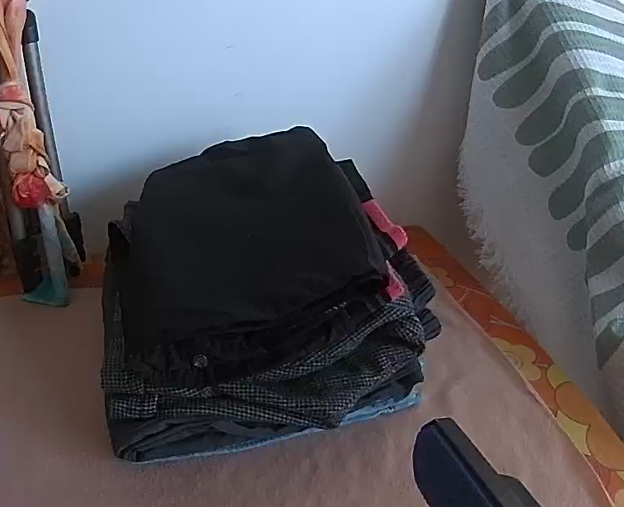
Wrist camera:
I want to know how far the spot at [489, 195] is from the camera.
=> approx. 57.9 centimetres
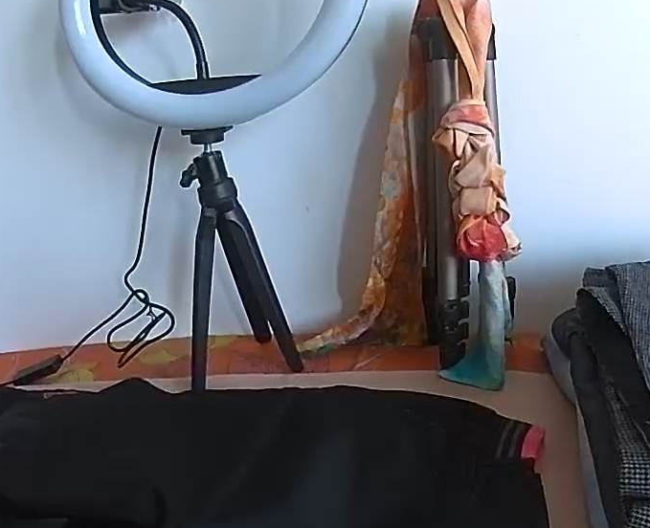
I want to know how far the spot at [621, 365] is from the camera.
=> approx. 33.0 centimetres
